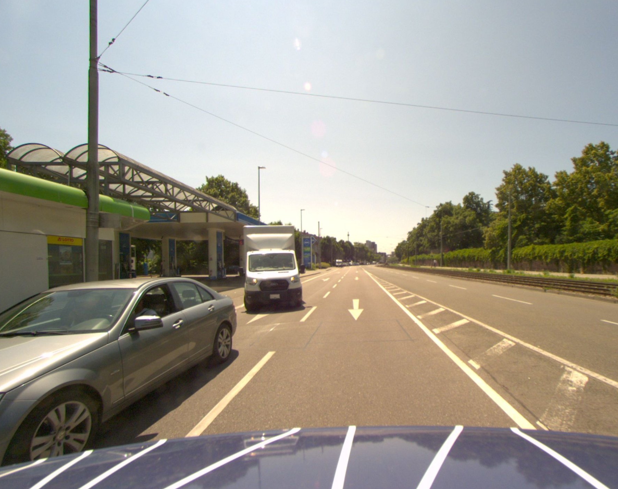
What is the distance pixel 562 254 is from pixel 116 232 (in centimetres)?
3585

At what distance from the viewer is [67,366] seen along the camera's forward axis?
2789mm

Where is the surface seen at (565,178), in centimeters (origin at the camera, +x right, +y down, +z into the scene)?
(3195, -826, 3561)

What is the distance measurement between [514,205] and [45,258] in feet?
164

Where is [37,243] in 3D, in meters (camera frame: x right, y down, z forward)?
(-8.22, 0.05, 11.16)

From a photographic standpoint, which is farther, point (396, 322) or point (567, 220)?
point (567, 220)

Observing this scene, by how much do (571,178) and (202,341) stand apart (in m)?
47.0

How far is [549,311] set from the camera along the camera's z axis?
8.79 m

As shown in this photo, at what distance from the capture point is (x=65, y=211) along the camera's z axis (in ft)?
37.5

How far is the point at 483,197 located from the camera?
71.4m

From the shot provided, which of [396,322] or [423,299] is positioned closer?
[396,322]

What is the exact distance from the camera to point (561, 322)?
23.7 ft

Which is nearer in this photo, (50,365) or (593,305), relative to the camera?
(50,365)

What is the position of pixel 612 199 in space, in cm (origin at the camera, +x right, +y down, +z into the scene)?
(3325, -502, 3043)

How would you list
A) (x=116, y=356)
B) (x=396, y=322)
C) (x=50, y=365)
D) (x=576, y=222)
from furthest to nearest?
(x=576, y=222) → (x=396, y=322) → (x=116, y=356) → (x=50, y=365)

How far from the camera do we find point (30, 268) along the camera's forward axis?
10.8 meters

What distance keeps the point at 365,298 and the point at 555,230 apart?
123 feet

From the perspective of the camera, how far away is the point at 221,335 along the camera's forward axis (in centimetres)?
526

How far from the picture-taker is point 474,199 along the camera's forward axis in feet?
240

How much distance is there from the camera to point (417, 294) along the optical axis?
47.8 ft

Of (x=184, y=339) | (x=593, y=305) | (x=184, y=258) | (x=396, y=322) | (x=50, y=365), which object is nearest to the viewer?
(x=50, y=365)

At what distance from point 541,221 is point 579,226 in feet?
27.2

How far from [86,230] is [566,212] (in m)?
45.8
